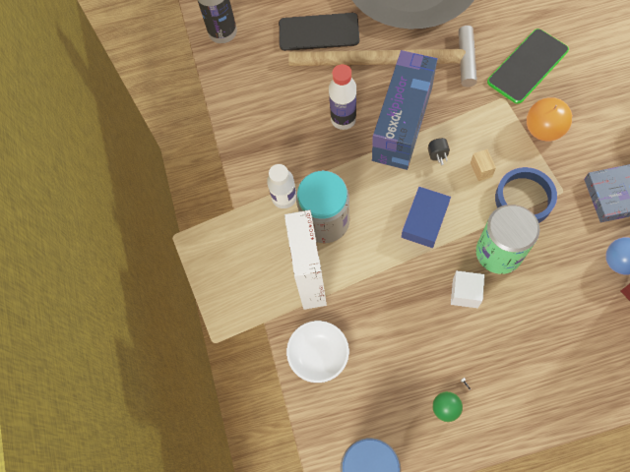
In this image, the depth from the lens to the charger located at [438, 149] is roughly 111.9 cm.
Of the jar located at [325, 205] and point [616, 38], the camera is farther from point [616, 38].
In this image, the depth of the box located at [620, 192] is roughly 108.9 cm.
